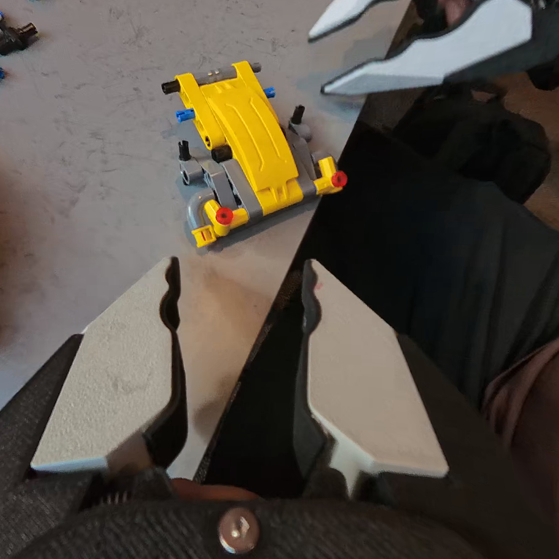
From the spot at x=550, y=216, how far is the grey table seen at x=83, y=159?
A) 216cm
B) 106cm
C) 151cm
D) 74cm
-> C
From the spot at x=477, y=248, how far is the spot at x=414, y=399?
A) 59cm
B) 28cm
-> B
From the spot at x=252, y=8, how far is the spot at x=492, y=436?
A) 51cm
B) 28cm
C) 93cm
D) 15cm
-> B
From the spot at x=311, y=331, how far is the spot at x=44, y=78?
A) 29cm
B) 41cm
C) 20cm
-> C
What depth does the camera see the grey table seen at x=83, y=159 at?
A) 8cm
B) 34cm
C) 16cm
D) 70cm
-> C
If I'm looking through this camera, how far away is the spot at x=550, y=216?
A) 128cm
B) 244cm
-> A
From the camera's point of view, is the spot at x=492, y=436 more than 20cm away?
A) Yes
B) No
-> B
